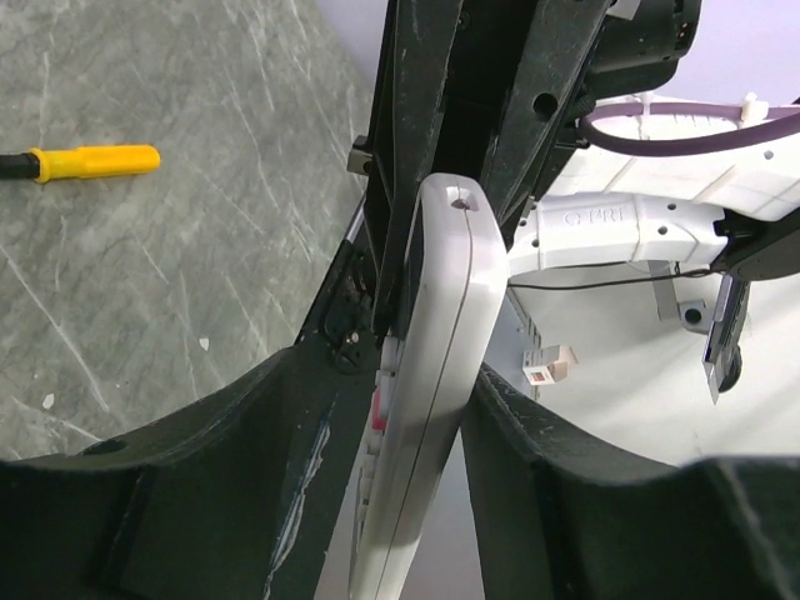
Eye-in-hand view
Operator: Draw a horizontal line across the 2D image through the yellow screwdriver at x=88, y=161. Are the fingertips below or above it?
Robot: below
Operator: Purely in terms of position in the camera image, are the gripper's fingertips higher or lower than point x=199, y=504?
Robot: higher
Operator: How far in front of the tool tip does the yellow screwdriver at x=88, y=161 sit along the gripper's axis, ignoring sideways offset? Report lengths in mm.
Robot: 171 millimetres
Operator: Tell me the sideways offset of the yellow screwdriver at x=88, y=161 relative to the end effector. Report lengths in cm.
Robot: left by 18.6 centimetres
